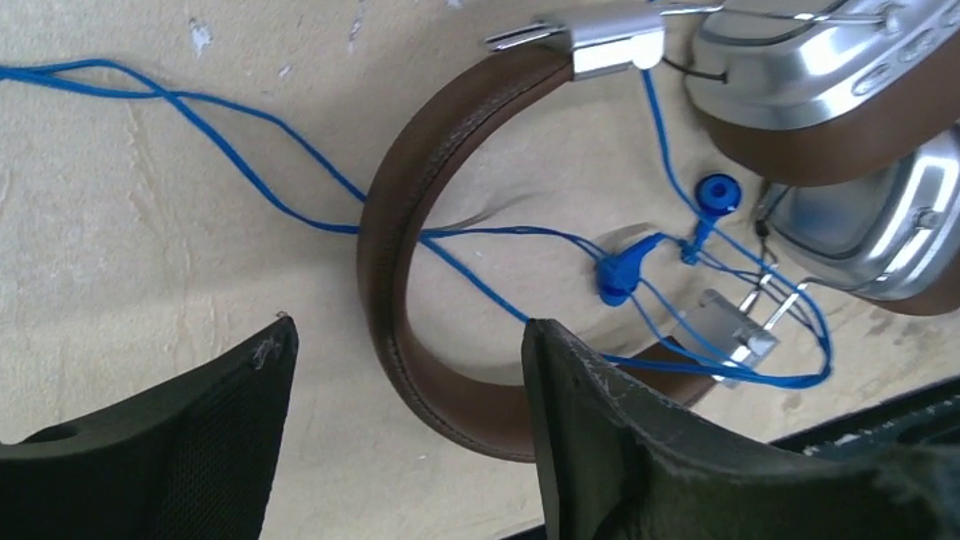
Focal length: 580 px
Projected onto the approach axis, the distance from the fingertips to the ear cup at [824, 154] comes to 0.042 m.
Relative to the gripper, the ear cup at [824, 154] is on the right.
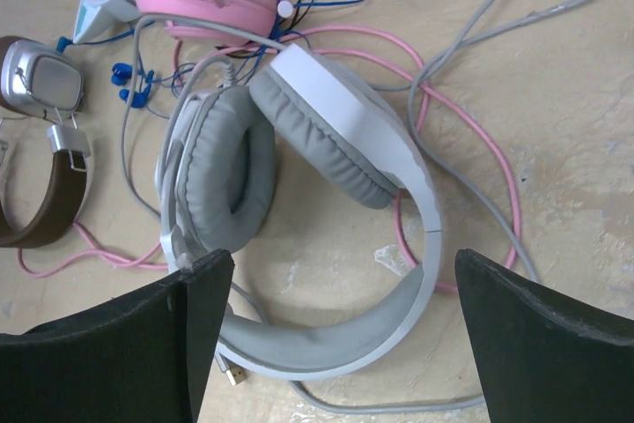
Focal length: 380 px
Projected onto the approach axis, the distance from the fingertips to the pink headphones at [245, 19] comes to 0.197 m.
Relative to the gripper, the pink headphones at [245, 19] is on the left.
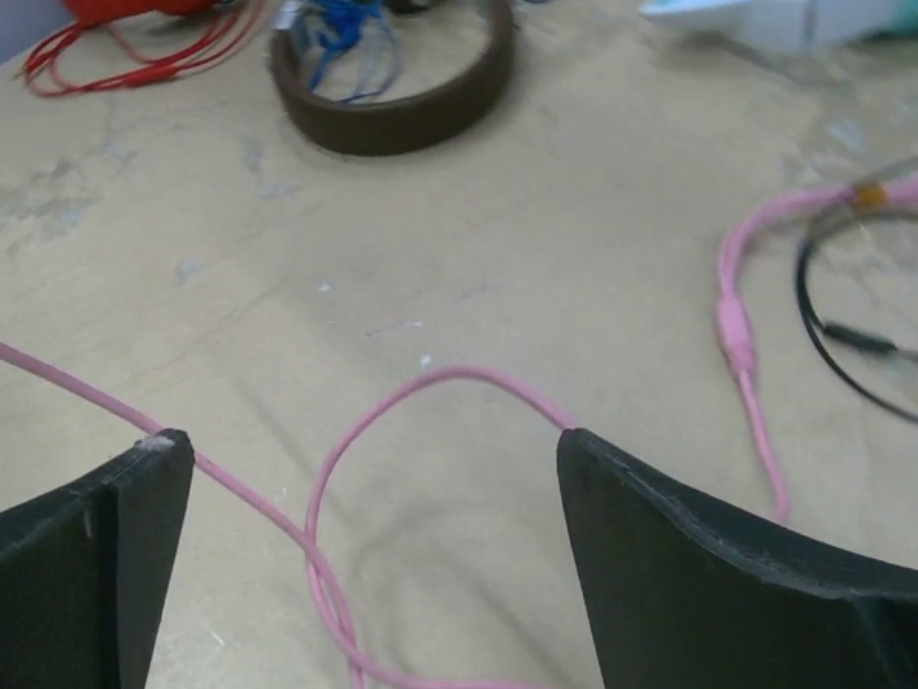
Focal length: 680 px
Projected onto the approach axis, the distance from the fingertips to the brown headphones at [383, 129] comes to 0.256 m.
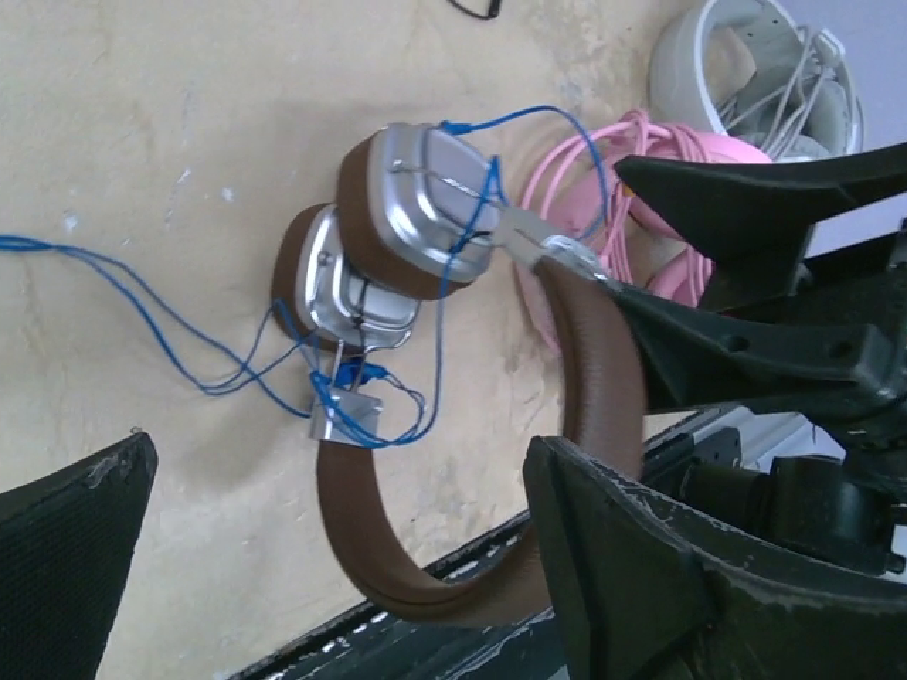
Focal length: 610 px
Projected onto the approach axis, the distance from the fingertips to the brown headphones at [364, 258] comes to 0.122 m.
